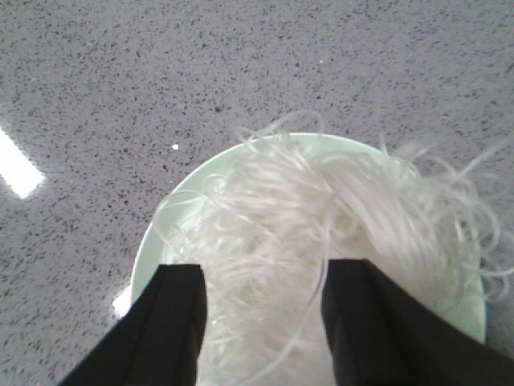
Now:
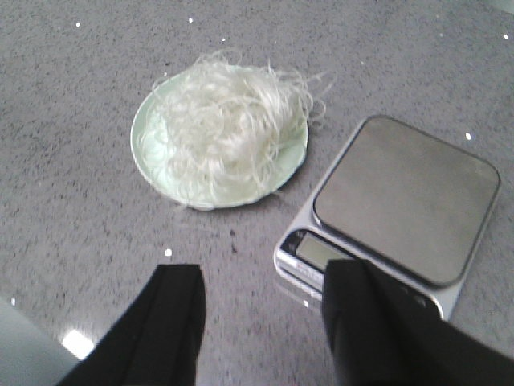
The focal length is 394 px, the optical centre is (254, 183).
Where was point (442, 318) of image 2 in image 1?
out of view
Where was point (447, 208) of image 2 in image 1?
out of view
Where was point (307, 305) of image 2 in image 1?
out of view
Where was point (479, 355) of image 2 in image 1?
on the gripper
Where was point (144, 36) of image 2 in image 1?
[187, 49]
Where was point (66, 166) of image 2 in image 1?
[29, 306]
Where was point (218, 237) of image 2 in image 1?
out of view
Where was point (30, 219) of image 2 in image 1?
out of view
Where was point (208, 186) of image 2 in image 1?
out of view
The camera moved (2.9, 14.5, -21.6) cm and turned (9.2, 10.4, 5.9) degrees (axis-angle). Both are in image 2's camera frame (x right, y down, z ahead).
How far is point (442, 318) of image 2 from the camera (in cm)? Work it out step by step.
In image 1: out of view, so can't triangulate
Estimated depth ≈ 32.2 cm
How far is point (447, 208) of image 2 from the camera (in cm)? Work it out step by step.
In image 1: out of view, so can't triangulate
Estimated depth ≈ 35.4 cm
